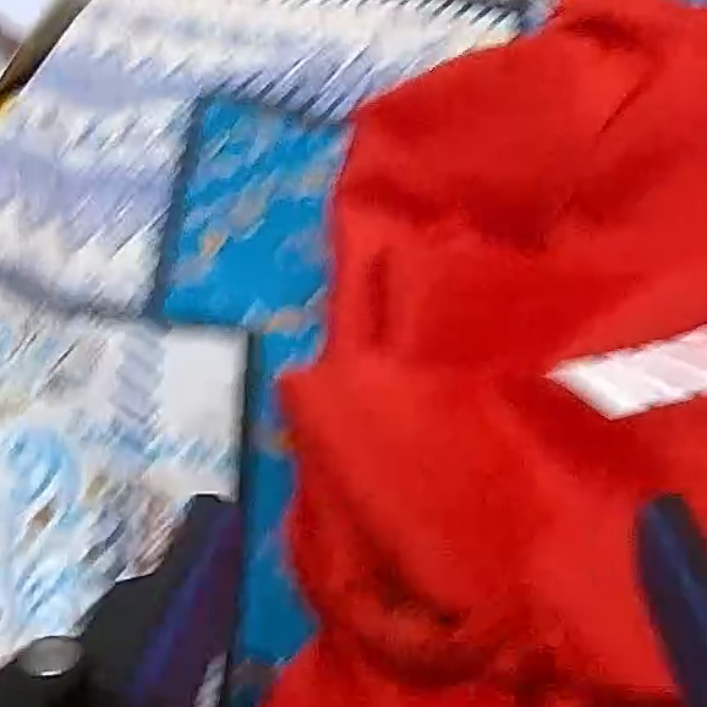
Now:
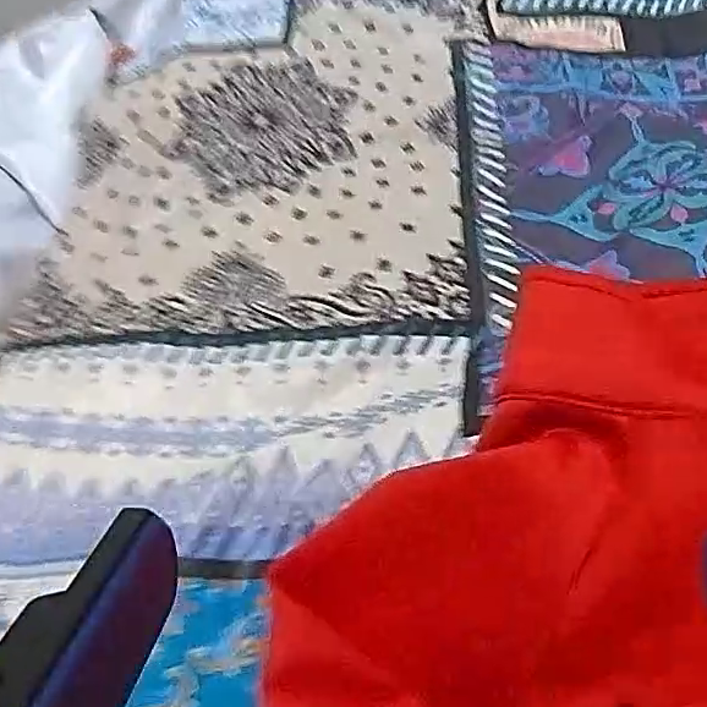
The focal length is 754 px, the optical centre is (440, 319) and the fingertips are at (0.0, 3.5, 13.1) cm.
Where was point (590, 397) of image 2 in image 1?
[623, 20]
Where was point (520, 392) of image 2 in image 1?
[570, 10]
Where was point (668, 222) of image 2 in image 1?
out of view
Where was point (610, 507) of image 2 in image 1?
[633, 92]
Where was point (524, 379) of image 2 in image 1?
[574, 4]
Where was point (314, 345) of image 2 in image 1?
[389, 0]
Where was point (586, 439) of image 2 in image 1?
[617, 46]
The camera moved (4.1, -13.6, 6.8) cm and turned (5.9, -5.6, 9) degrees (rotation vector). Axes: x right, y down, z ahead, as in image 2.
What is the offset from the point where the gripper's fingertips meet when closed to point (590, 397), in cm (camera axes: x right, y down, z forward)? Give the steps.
In image 1: (623, 20)
Lens distortion: too large to triangulate
Depth ≈ 23.6 cm
Right of the camera = (x - centre x) * depth / focal length = (590 - 440) * 23.6 / 754 = 4.7 cm
Down from the camera = (y - centre y) * depth / focal length = (397 - 319) * 23.6 / 754 = 2.4 cm
Offset = (right, down, depth) - fingertips = (4.7, 2.4, 23.6) - (0.0, 3.5, 13.1) = (4.7, -1.1, 10.5) cm
If I closed now, would that point be between the fingertips? no
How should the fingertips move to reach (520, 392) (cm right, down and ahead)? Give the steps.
In image 1: (570, 10)
Lens distortion: too large to triangulate
Depth ≈ 24.5 cm
Right of the camera = (x - centre x) * depth / focal length = (520 - 440) * 24.5 / 754 = 2.6 cm
Down from the camera = (y - centre y) * depth / focal length = (392 - 319) * 24.5 / 754 = 2.4 cm
Offset = (right, down, depth) - fingertips = (2.6, 2.4, 24.5) - (0.0, 3.5, 13.1) = (2.6, -1.1, 11.4) cm
If I closed now, would that point be between the fingertips? no
